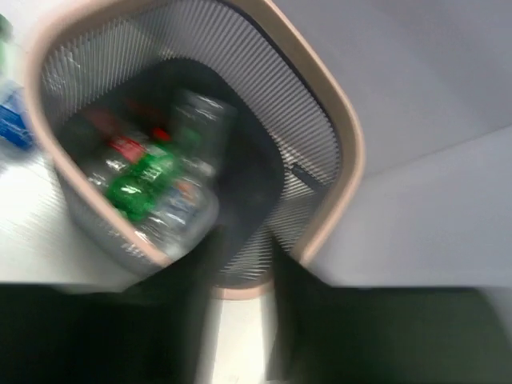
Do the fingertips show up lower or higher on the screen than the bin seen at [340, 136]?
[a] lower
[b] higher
[a]
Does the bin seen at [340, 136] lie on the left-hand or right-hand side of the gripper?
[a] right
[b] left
[a]
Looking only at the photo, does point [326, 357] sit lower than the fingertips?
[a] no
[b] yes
[b]
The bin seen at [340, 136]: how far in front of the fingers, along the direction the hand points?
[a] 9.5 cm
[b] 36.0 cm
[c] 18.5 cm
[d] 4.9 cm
[c]
